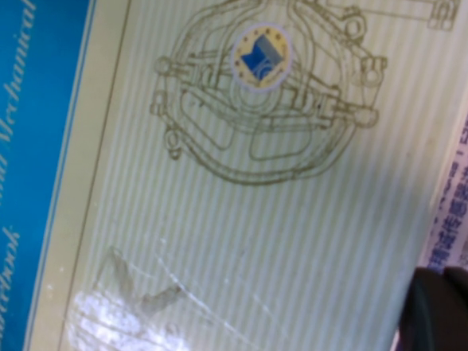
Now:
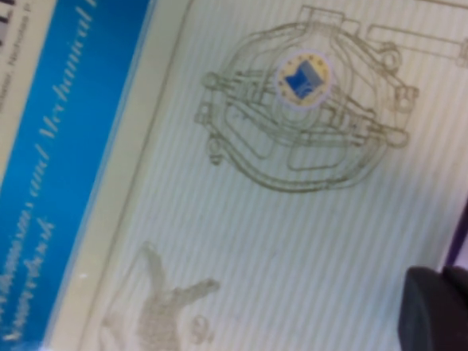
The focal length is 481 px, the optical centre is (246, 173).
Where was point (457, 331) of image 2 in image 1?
on the gripper
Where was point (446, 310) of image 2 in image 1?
on the gripper
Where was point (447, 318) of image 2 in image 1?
on the gripper
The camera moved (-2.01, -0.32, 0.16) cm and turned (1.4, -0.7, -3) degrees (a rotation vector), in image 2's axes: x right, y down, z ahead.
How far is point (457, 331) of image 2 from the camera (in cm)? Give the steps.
In image 1: it moves with the camera, so can't triangulate
Depth ≈ 8.6 cm
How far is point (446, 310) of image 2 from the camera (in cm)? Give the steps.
In image 1: it moves with the camera, so can't triangulate
Depth ≈ 9.3 cm
